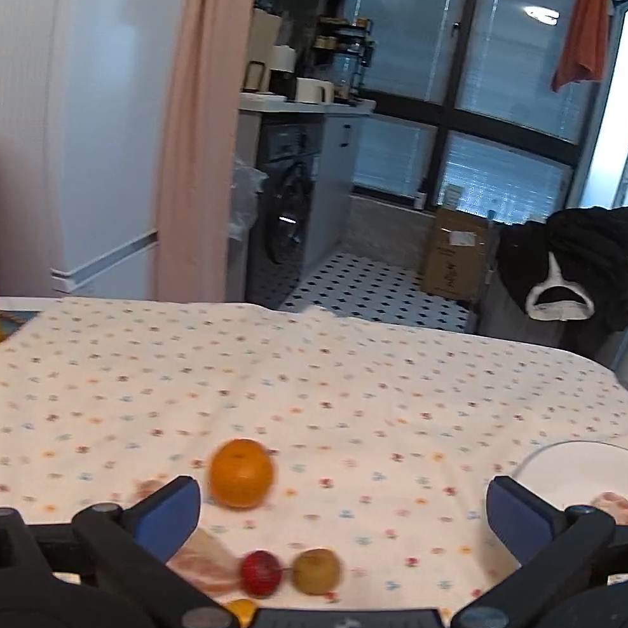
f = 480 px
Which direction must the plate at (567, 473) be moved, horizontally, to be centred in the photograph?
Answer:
left
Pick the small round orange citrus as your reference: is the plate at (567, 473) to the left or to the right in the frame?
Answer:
right
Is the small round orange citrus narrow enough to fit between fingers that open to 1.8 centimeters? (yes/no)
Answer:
no
